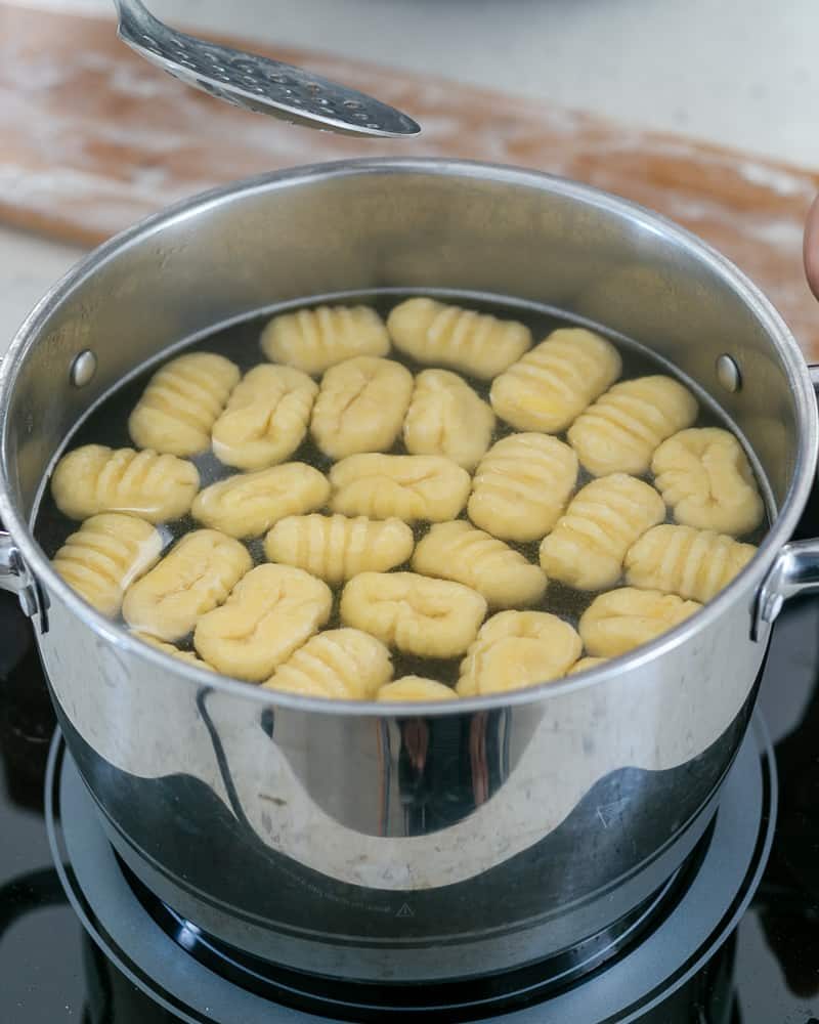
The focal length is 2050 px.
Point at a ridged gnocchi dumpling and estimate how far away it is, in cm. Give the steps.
Location: (123, 483)
Edges: (51, 480), (198, 486)
Span in pixels = √((198 − 51)² + (486 − 480)²) = 147 px
Physical span ≈ 3.8 cm
Depth = focal length × physical span ÷ span in pixels = 2050 × 3.8 ÷ 147 = 53.0 cm
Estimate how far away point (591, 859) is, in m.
0.446
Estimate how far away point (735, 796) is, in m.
0.523
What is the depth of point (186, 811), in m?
0.440
